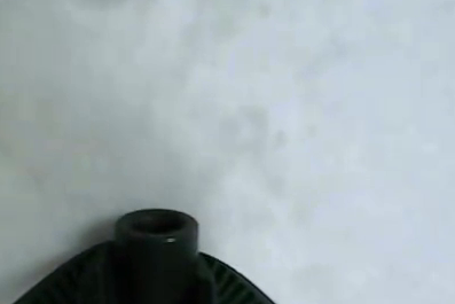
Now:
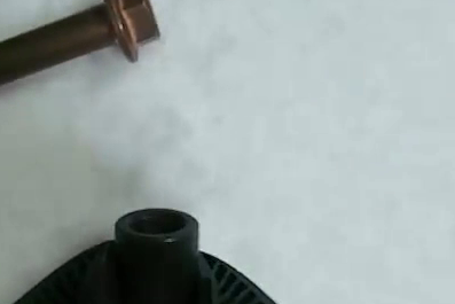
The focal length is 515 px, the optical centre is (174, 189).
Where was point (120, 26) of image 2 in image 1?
moved
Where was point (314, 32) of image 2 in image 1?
[433, 46]
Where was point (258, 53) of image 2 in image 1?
[367, 57]
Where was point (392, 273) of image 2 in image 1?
out of view
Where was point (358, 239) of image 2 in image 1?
[427, 280]
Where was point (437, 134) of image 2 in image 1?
out of view
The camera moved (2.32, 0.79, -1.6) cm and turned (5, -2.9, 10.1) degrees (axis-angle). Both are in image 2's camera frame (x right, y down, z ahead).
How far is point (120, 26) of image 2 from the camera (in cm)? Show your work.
Same point in image 1: it moved, so can't triangulate
Depth by eye: about 12.1 cm
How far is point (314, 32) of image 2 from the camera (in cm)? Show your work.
Same point in image 1: (433, 46)
Lens distortion: small
Corrected for the turn = (433, 46) rotated by (-5, 2.9, -10.1) degrees = (434, 45)
Shift in x = 434 - 314 = 120 px
Pixels from centre = 434 - 174 = 260 px
Depth = (focal length * move right - pixels from centre * move ahead) / shift = (515 * 2.32 - 260 * (-1.6)) / 120 = (1194.8 - (-416)) / 120 = 1610.8 / 120 = 13.4 cm
